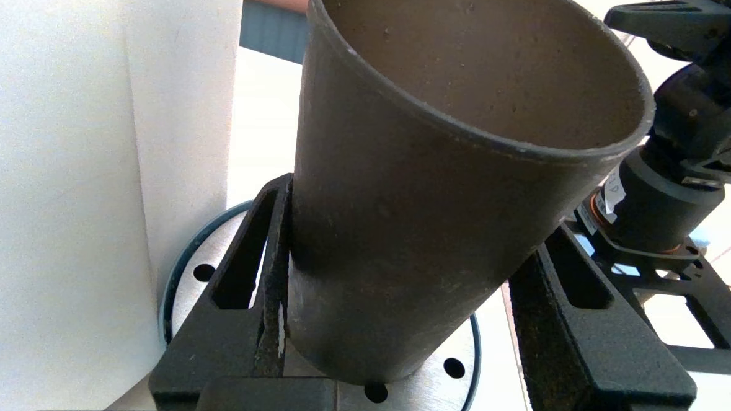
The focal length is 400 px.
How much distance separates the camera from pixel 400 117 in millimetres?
68

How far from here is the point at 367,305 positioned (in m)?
0.114

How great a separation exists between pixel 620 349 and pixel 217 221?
14.8 centimetres

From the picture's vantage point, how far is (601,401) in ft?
0.277

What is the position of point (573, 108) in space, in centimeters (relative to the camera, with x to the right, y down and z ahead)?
(6.0, -2.8, 11.6)

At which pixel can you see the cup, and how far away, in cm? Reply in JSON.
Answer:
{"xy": [423, 224], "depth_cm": 8.4}

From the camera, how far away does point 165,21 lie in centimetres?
8.9

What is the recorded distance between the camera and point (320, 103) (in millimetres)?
84

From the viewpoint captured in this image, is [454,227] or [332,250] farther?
[332,250]

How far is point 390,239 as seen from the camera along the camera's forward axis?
0.299 feet

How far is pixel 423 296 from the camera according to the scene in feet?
0.348

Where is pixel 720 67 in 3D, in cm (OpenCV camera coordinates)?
(23.7, -9.2, 27.1)

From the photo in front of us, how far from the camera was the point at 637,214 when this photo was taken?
14.30 inches

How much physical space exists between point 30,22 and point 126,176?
4.0 cm

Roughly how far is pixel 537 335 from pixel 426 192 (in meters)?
0.063

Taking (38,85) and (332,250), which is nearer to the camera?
(38,85)

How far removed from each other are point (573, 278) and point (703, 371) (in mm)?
296

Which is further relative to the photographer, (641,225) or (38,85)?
(641,225)
